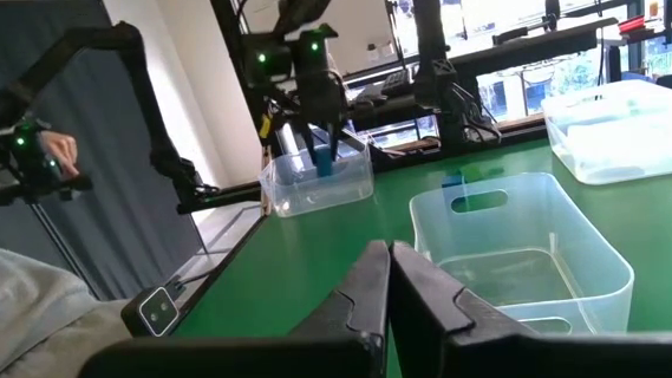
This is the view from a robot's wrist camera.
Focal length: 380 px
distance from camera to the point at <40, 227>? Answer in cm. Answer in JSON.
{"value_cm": 190.9}
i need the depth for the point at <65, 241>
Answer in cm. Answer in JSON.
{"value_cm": 200.1}
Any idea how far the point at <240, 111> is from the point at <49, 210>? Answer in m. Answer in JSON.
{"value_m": 1.744}
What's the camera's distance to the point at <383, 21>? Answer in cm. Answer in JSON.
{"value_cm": 302.0}
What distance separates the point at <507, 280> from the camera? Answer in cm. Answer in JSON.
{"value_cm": 35.6}
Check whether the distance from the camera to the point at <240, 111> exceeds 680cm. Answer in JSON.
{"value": false}
